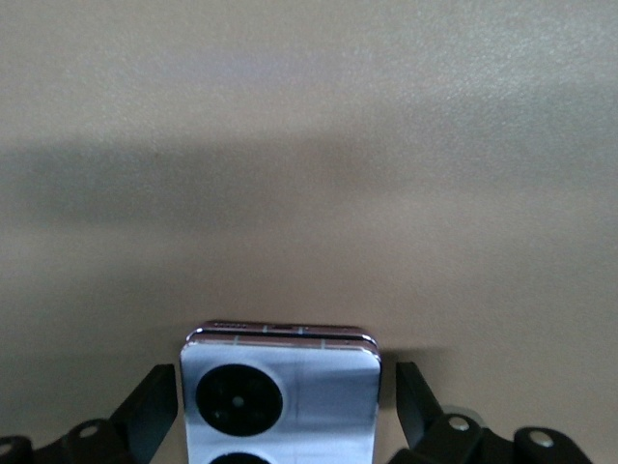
I'd like the distance from the camera to the lavender phone @ 281,407. -> 13.1 cm.
Estimate the distance from the camera to the surface at 78,48. -> 11.9 cm.
From where this photo was taken, how far away is the surface at 452,303? -> 13.7 cm.
What's the camera depth reading for the surface at 226,373? -> 12.9 cm.
Is the surface at 542,246 in excess of 7 cm from the lens? Answer yes or no. -> Yes.
